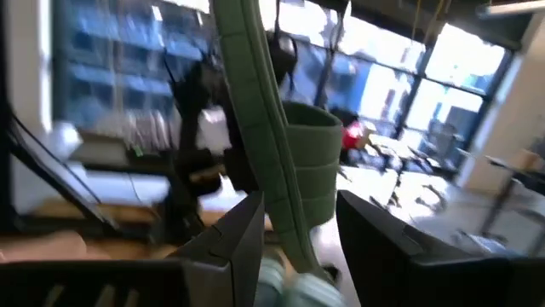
<question>Could you work out the distance between the spot at pixel (33, 51) and the spot at pixel (504, 69), in metres? Number only.</question>
<answer>6.23</answer>
<question>Would the spot at pixel (490, 136) be more than 9 metres from the camera in this shot?</question>
<answer>no</answer>
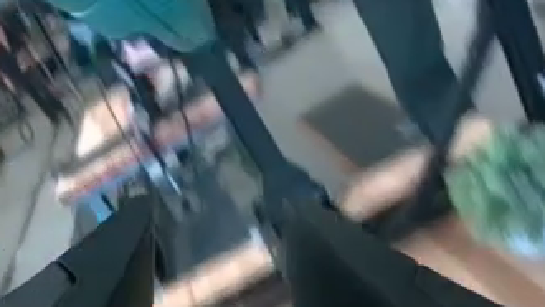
<question>Could you work out the distance between the spot at pixel (458, 142) and the spot at pixel (491, 208), in metres? Number only.</question>
<answer>0.18</answer>
<question>Would the spot at pixel (491, 208) be more than 1 metre from the camera in this shot?</question>
<answer>no</answer>
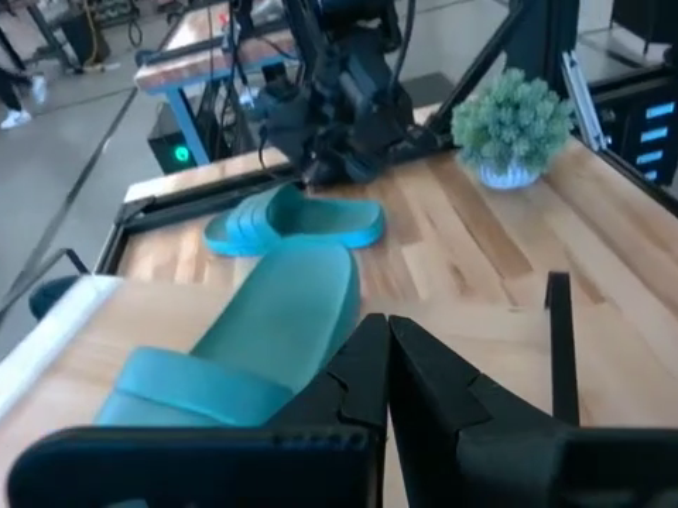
<question>Could you work out the distance between the spot at pixel (550, 460) and the spot at pixel (567, 86), in metres? Number only.</question>
<answer>0.76</answer>
<question>Would the spot at pixel (116, 179) be more than 1.7 metres from the camera in this shot?</question>
<answer>yes</answer>
